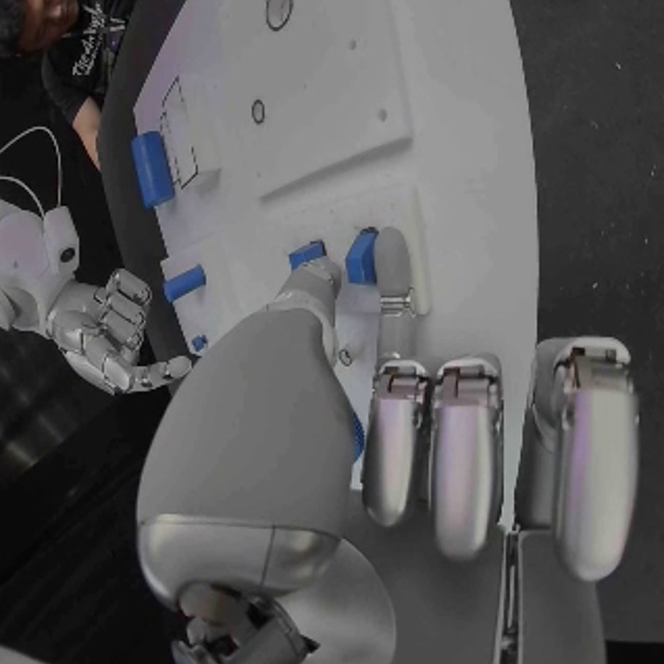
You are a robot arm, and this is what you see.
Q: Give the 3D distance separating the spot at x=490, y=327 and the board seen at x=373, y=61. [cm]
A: 11.1
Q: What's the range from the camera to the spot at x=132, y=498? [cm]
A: 88.0
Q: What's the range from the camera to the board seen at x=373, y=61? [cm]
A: 9.9
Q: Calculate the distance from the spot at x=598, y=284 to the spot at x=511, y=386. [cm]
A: 5.9
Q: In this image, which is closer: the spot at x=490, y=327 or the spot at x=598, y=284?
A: spot at x=598, y=284
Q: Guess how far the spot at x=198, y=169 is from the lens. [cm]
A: 18.5
